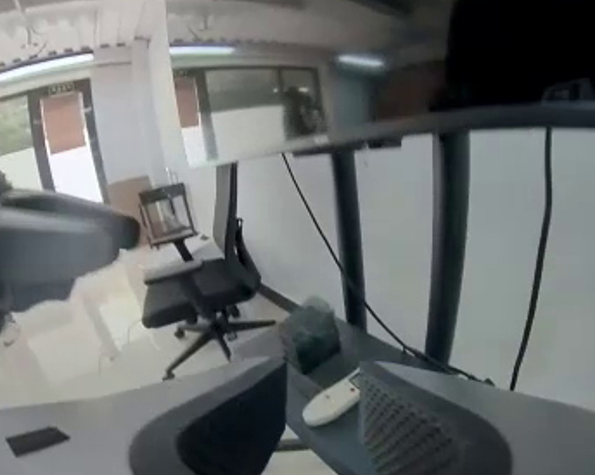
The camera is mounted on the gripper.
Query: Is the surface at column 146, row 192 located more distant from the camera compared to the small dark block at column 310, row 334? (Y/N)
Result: Y
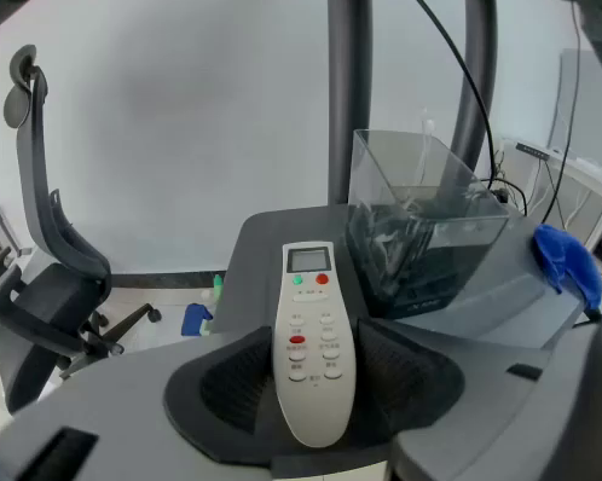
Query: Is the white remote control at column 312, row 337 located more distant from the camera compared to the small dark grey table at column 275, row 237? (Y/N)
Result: N
